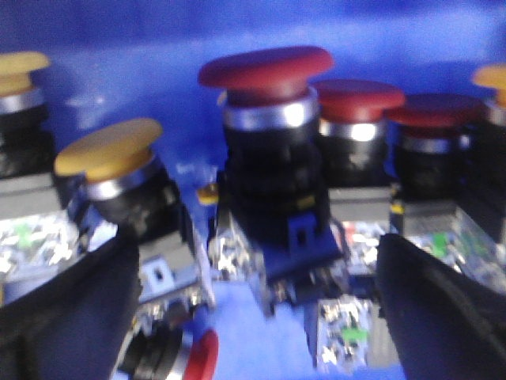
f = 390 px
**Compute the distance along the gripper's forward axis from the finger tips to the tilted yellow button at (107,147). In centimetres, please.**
2

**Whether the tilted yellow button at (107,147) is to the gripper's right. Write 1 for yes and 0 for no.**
0

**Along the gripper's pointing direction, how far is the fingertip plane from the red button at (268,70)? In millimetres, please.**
15

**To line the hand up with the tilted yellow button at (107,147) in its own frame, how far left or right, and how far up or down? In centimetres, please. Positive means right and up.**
[-4, 4]

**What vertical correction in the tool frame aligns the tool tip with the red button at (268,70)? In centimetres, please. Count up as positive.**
6

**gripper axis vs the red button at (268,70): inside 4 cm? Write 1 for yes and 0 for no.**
0

